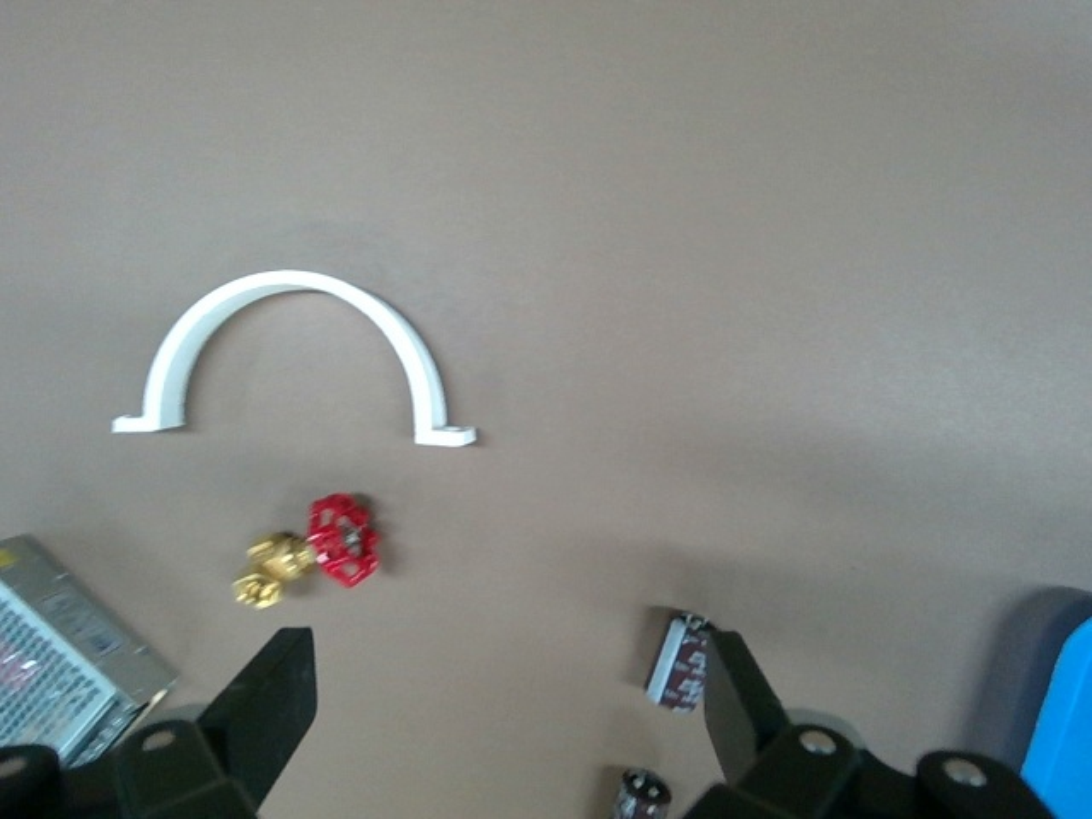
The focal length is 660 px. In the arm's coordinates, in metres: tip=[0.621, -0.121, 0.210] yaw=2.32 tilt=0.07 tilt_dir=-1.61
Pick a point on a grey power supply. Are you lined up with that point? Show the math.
Grey power supply: pixel (67, 649)
Spot straight below the gripper: (552, 509)
Error right in the image ≈ -0.272 m
Error up in the image ≈ -0.071 m
Image right, in the arm's axes = (cos(yaw), sin(yaw)) = (cos(2.32), sin(2.32)) = (-0.681, 0.732)
Image up, in the arm's axes = (-sin(yaw), cos(yaw)) = (-0.732, -0.681)
Move = error right × image right + error up × image up = -0.272 × (-0.681, 0.732) + (-0.071) × (-0.732, -0.681) = (0.237, -0.151) m
New position = tip + move = (0.621, -0.121) + (0.237, -0.151) = (0.858, -0.272) m
Length of the move = √(0.237² + (-0.151)²) = 0.281 m
Lined up (within 0.02 m)? 0.281 ≥ 0.02, so no
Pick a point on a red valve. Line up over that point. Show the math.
Red valve: pixel (343, 540)
Spot straight below the gripper: (552, 509)
Error right in the image ≈ -0.111 m
Error up in the image ≈ -0.009 m
Image right, in the arm's axes = (cos(yaw), sin(yaw)) = (cos(2.32), sin(2.32)) = (-0.681, 0.732)
Image up, in the arm's axes = (-sin(yaw), cos(yaw)) = (-0.732, -0.681)
Move = error right × image right + error up × image up = -0.111 × (-0.681, 0.732) + (-0.009) × (-0.732, -0.681) = (0.082, -0.075) m
New position = tip + move = (0.621, -0.121) + (0.082, -0.075) = (0.703, -0.196) m
Length of the move = √(0.082² + (-0.075)²) = 0.111 m
Lined up to begin with (within 0.02 m)? 0.111 ≥ 0.02, so no
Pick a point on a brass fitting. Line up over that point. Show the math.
Brass fitting: pixel (270, 569)
Spot straight below the gripper: (552, 509)
Error right in the image ≈ -0.155 m
Error up in the image ≈ -0.027 m
Image right, in the arm's axes = (cos(yaw), sin(yaw)) = (cos(2.32), sin(2.32)) = (-0.681, 0.732)
Image up, in the arm's axes = (-sin(yaw), cos(yaw)) = (-0.732, -0.681)
Move = error right × image right + error up × image up = -0.155 × (-0.681, 0.732) + (-0.027) × (-0.732, -0.681) = (0.125, -0.095) m
New position = tip + move = (0.621, -0.121) + (0.125, -0.095) = (0.746, -0.216) m
Length of the move = √(0.125² + (-0.095)²) = 0.157 m
Lined up to begin with (within 0.02 m)? 0.157 ≥ 0.02, so no
